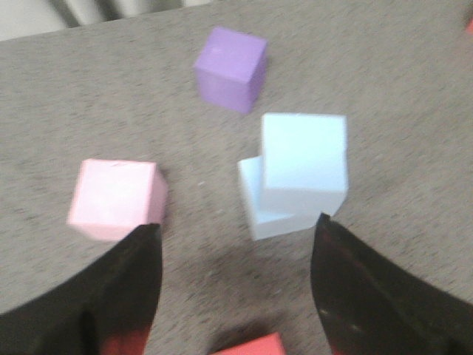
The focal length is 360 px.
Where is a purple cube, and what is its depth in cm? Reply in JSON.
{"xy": [230, 63], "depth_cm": 36.7}
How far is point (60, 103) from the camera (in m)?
0.420
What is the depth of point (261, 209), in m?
0.293
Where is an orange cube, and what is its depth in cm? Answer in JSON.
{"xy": [270, 344], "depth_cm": 25.6}
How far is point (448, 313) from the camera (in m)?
0.067
